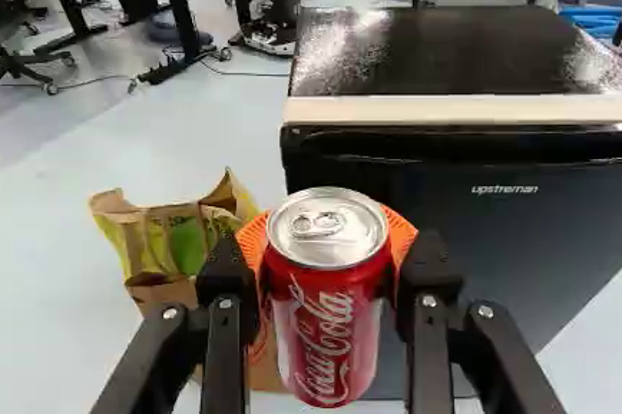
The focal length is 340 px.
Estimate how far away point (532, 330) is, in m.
0.601
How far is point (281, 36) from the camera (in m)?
2.318
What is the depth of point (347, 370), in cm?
17.9
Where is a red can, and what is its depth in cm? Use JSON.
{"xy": [328, 251], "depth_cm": 15.3}
